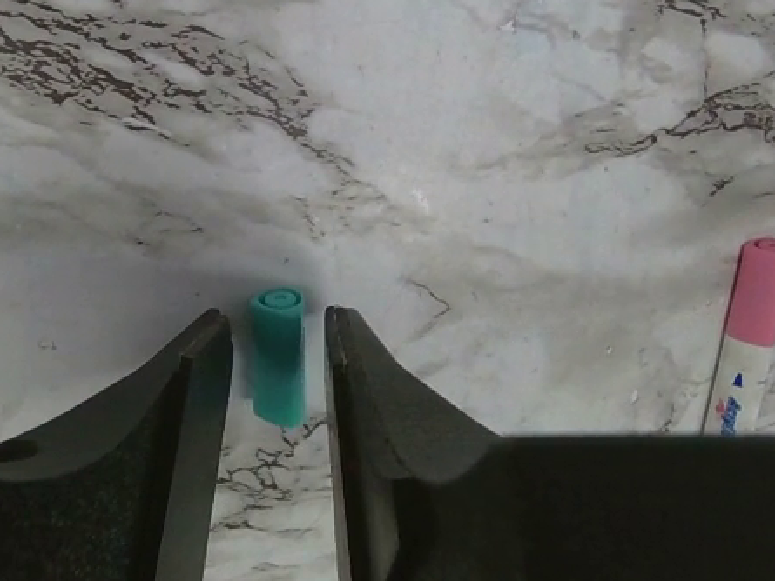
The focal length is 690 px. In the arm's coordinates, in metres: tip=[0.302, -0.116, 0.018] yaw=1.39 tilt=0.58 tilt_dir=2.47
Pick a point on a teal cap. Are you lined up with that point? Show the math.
Teal cap: at (277, 312)
Going straight down, the gripper lands at: (276, 323)
Gap right in the image: about -0.001 m
Gap up in the image: about 0.004 m
Image right, in the arm's axes = (cos(yaw), sin(yaw)) = (cos(1.39), sin(1.39)) = (0.180, 0.984)
Image up, in the arm's axes = (-sin(yaw), cos(yaw)) = (-0.984, 0.180)
Move = gap right * image right + gap up * image up = -0.001 * (0.180, 0.984) + 0.004 * (-0.984, 0.180) = (-0.004, 0.000) m
Goal = tip + move = (0.302, -0.116) + (-0.004, 0.000) = (0.298, -0.116) m
Length of the move = sqrt((-0.004)^2 + 0.000^2) = 0.004 m
Lined up (within 0.02 m)? 0.004 < 0.02, so yes
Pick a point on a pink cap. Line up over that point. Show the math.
Pink cap: at (765, 265)
Going straight down, the gripper lands at: (276, 323)
Gap right in the image: about 0.141 m
Gap up in the image: about -0.005 m (measured parallel to the ground, though from here the point appears above the landing spot)
Image right, in the arm's axes = (cos(yaw), sin(yaw)) = (cos(1.39), sin(1.39)) = (0.180, 0.984)
Image up, in the arm's axes = (-sin(yaw), cos(yaw)) = (-0.984, 0.180)
Move = gap right * image right + gap up * image up = 0.141 * (0.180, 0.984) + (-0.005) * (-0.984, 0.180) = (0.030, 0.138) m
Goal = tip + move = (0.302, -0.116) + (0.030, 0.138) = (0.332, 0.022) m
Length of the move = sqrt(0.030^2 + 0.138^2) = 0.141 m
Lined up before moving (within 0.02 m)? 0.141 >= 0.02, so no
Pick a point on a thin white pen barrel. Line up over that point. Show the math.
Thin white pen barrel: at (742, 364)
Going straight down, the gripper lands at: (276, 323)
Gap right in the image: about 0.143 m
Gap up in the image: about -0.037 m
Image right, in the arm's axes = (cos(yaw), sin(yaw)) = (cos(1.39), sin(1.39)) = (0.180, 0.984)
Image up, in the arm's axes = (-sin(yaw), cos(yaw)) = (-0.984, 0.180)
Move = gap right * image right + gap up * image up = 0.143 * (0.180, 0.984) + (-0.037) * (-0.984, 0.180) = (0.062, 0.134) m
Goal = tip + move = (0.302, -0.116) + (0.062, 0.134) = (0.364, 0.018) m
Length of the move = sqrt(0.062^2 + 0.134^2) = 0.148 m
Lined up before moving (within 0.02 m)? 0.148 >= 0.02, so no
